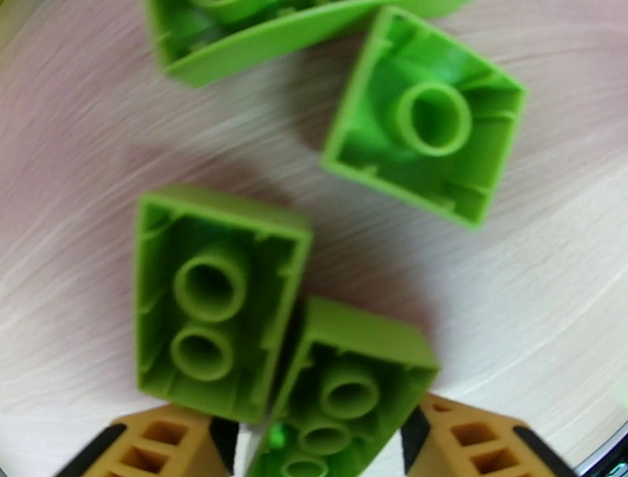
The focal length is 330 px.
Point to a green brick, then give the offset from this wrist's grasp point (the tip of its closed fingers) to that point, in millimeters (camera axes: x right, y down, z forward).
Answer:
(353, 384), offset (6, -15, -16)

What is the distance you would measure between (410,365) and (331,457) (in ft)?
0.156

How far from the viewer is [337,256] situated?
0.081 m

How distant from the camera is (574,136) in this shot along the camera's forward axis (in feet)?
0.240

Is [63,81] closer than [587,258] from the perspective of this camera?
Yes

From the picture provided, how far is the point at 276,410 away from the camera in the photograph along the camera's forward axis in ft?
0.220

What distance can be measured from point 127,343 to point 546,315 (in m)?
0.140

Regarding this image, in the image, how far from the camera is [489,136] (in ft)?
0.182

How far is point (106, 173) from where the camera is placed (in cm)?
7.2

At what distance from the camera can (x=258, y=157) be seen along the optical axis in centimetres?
7.4

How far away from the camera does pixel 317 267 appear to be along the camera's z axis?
0.082 metres

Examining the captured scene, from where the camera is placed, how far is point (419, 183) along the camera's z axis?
71 millimetres

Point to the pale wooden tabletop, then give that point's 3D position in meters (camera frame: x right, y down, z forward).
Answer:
(534, 274), at (0.068, 0.009, 0.086)

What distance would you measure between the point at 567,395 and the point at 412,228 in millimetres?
126

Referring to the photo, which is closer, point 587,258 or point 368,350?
point 368,350

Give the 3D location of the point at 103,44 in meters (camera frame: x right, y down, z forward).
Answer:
(-0.059, -0.055, 0.061)

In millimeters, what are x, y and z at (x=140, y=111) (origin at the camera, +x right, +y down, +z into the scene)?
(-44, -34, 68)

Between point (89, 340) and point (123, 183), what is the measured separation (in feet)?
0.186
